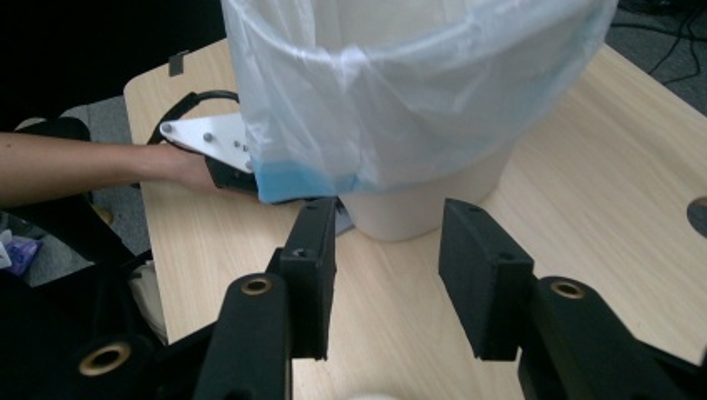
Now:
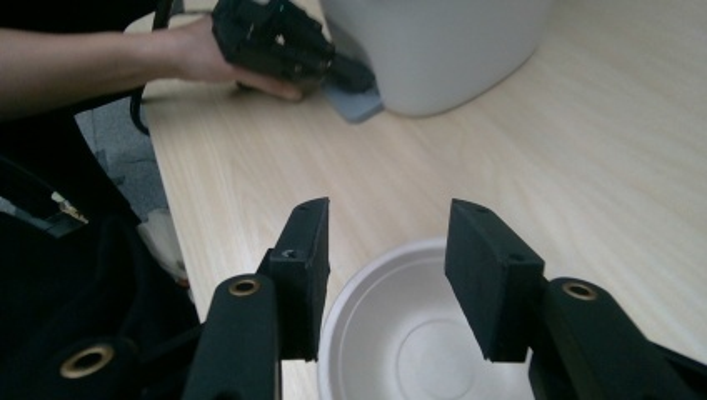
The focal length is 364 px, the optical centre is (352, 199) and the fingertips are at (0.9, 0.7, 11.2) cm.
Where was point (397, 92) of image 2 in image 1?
[366, 216]
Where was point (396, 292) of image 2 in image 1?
out of view
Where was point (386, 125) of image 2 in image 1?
[355, 243]
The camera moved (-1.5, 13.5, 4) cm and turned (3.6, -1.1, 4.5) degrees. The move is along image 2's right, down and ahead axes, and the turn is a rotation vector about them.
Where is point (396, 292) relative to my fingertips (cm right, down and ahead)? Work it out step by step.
Same point in image 1: out of view, so can't triangulate
Depth by eye ≈ 22.6 cm
Right of the camera = (x − centre x) × depth ÷ focal length = (396 − 352) × 22.6 ÷ 364 = 2.7 cm
Down from the camera = (y − centre y) × depth ÷ focal length = (292 − 199) × 22.6 ÷ 364 = 5.8 cm
Offset = (right, down, depth) − fingertips = (2.7, 5.8, 22.6) − (0.9, 0.7, 11.2) = (1.8, 5.1, 11.4) cm
Between the fingers? no
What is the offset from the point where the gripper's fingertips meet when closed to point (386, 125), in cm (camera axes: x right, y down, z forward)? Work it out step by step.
Same point in image 1: (355, 243)
Lens distortion: small
Corrected for the turn = (355, 243) rotated by (-3.6, 1.1, -4.5) degrees = (366, 266)
Shift in y = 266 − 125 = 141 px
Pixels from centre = 266 − 199 = 67 px
Depth = (focal length × move down − pixels from centre × move ahead) ÷ shift = (364 × 13.5 − 67 × 4) ÷ 141 = (4914 − 268) ÷ 141 = 4646 ÷ 141 = 33.0 cm
Right of the camera = (x − centre x) × depth ÷ focal length = (386 − 352) × 33.0 ÷ 364 = 3.1 cm
Down from the camera = (y − centre y) × depth ÷ focal length = (125 − 199) × 33.0 ÷ 364 = -6.7 cm
Offset = (right, down, depth) − fingertips = (3.1, -6.7, 33.0) − (0.9, 0.7, 11.2) = (2.2, -7.4, 21.8) cm
Between the fingers? no
